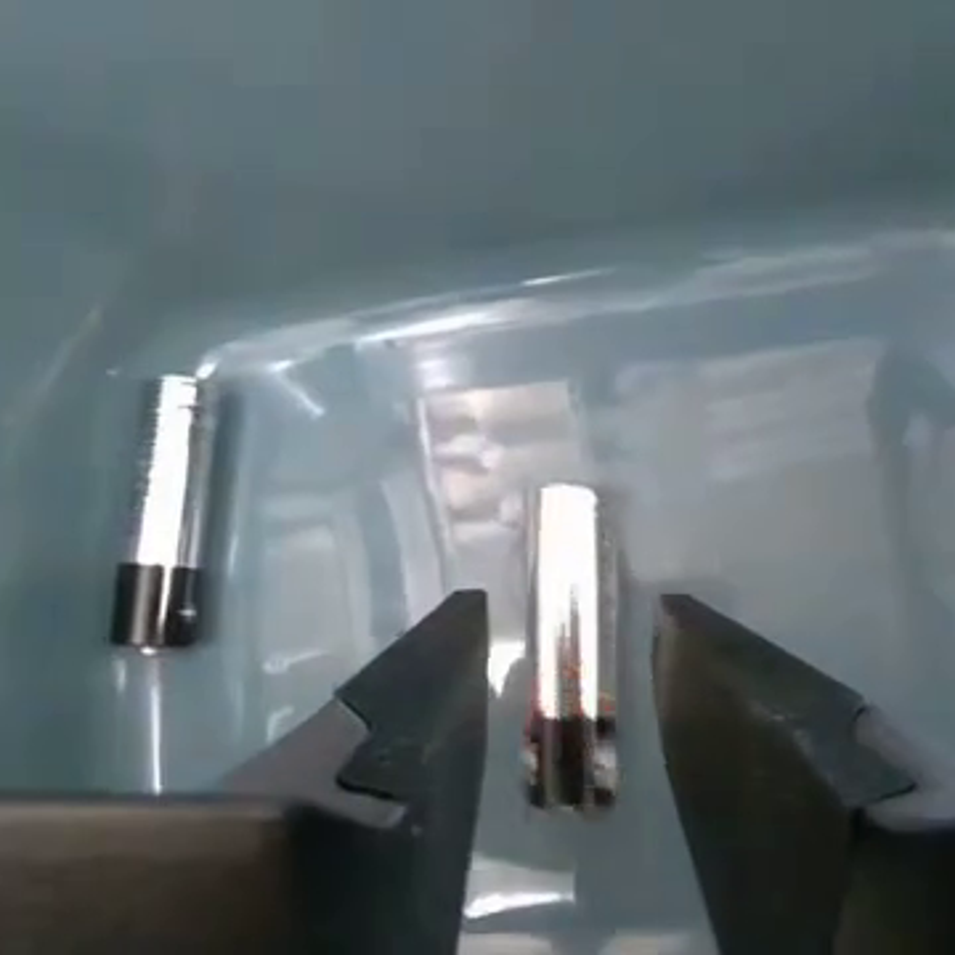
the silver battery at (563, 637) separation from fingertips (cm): 0.6
